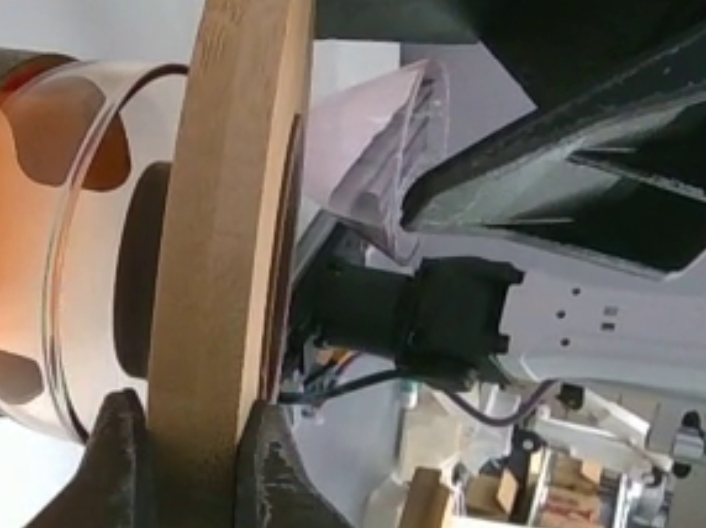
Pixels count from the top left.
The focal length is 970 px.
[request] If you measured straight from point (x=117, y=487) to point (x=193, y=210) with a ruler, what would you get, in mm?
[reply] roughly 35 mm
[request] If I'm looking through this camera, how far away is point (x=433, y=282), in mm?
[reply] roughly 677 mm
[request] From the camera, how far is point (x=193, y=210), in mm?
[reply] roughly 117 mm
